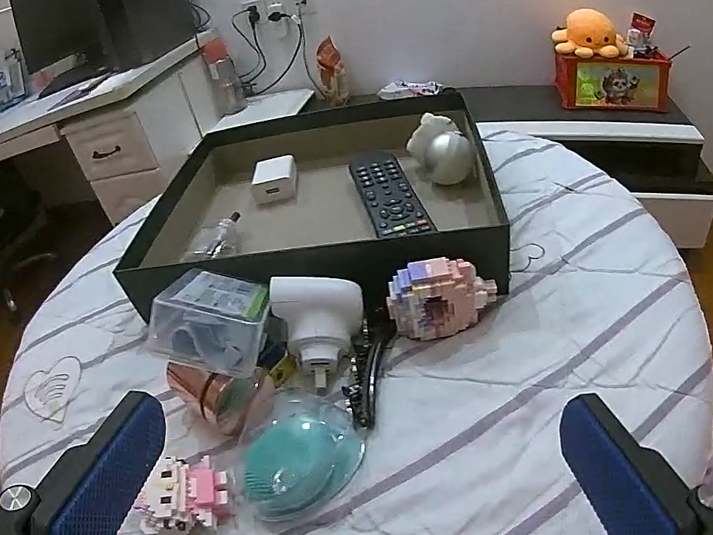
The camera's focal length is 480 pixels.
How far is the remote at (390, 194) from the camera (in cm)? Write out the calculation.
Actual size ≈ 4.3 cm
Endpoints: (365, 206), (411, 186)
Size in pixels = √((411 - 365)² + (206 - 186)²) = 50 px
Distance = focal length × actual size / size in pixels = 480 × 4.3 / 50 = 41.3 cm
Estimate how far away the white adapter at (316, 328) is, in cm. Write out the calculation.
Actual size ≈ 6.4 cm
Endpoints: (316, 277), (316, 386)
Size in pixels = 386 - 277 = 109 px
Distance = focal length × actual size / size in pixels = 480 × 6.4 / 109 = 28.2 cm
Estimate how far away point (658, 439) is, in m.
0.198
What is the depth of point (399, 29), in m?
1.354
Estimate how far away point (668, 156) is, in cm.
105.2
